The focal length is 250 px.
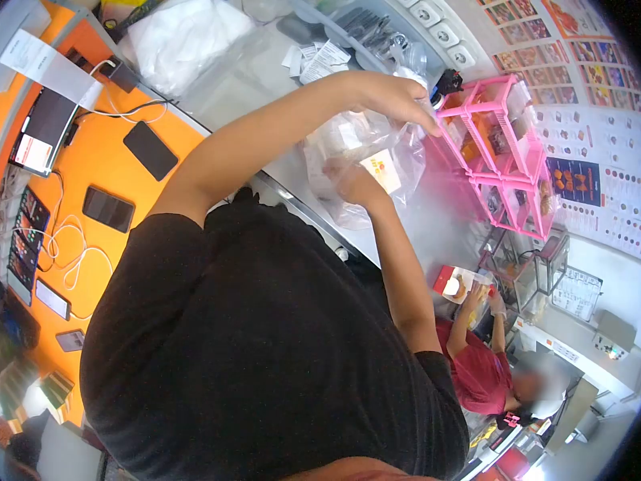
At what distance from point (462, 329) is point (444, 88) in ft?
3.02

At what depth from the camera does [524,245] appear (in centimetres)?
119.3

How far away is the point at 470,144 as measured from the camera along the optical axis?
2.674 feet

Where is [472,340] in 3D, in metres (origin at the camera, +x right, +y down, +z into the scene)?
(0.618, 0.391, 0.790)

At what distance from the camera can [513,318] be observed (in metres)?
1.41

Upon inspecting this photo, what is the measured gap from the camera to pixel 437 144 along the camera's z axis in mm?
823

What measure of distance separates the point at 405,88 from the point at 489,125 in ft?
2.33

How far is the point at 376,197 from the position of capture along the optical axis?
0.41m

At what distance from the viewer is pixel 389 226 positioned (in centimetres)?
41.3

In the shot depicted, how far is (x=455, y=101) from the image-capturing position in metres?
0.71

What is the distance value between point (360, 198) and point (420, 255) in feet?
2.00

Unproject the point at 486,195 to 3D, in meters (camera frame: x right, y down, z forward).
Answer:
(0.747, -0.203, 0.906)

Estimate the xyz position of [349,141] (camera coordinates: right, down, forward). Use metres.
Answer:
(0.067, -0.219, 0.514)

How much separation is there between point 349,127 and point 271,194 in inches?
42.34

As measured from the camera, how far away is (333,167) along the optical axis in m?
0.46

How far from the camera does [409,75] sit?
547 mm
